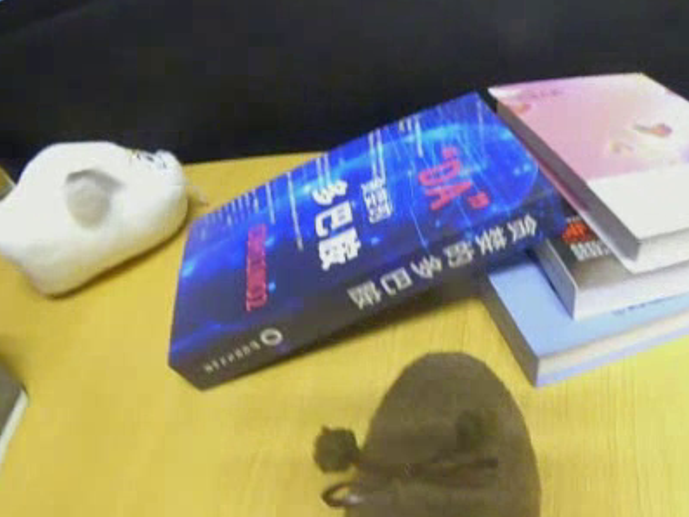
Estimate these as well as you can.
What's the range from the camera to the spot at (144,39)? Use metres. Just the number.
0.632
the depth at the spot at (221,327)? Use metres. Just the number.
0.366
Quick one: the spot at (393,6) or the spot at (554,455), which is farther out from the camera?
spot at (393,6)
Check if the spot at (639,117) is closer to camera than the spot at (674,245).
no
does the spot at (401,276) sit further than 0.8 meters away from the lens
no
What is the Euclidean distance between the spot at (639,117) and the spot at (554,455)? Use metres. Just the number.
0.316
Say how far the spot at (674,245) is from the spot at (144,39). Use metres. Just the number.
0.642
